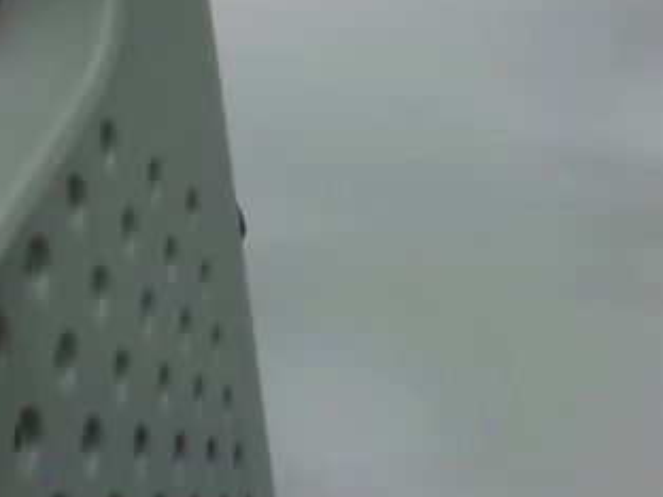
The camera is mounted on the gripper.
(1) What's nearer the camera in this picture, pixel [451, 279] or pixel [56, 11]?
Solution: pixel [56, 11]
(2) is pixel [228, 98] nearer to camera compared to pixel [419, 464]
(Y/N)
Solution: N
(3) Tell me how far into the scene pixel [485, 478] sits, measured from the camera. Give it in inches. Round it. Don't use digits.
Solution: ten inches
(4) How far apart, point to point, are pixel [149, 421] and pixel [56, 11] in inches? Round it. Don't use digits.
Solution: two inches
